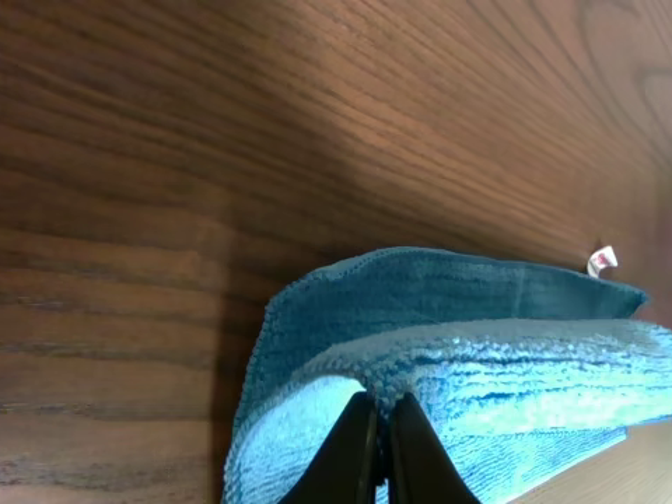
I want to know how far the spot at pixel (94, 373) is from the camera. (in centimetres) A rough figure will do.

Roughly 13 centimetres from the viewpoint.

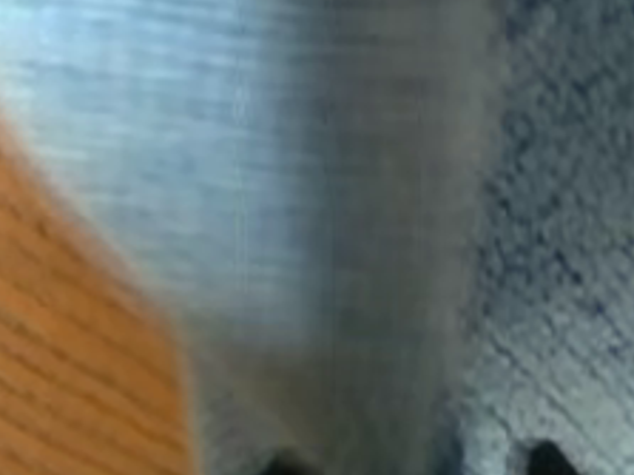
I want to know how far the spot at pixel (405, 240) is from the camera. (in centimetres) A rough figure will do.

Roughly 12 centimetres from the viewpoint.

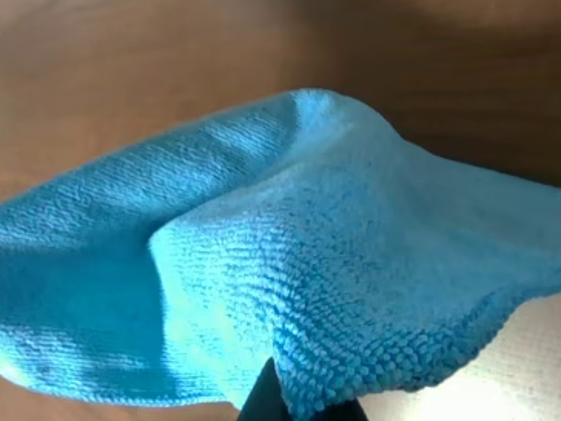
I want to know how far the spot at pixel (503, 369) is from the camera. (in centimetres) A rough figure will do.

Roughly 27 centimetres from the viewpoint.

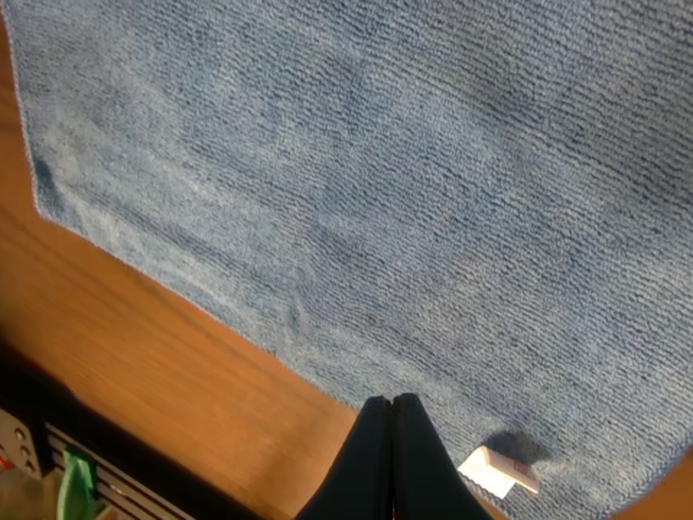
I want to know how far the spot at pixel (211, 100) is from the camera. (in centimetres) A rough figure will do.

Roughly 18 centimetres from the viewpoint.

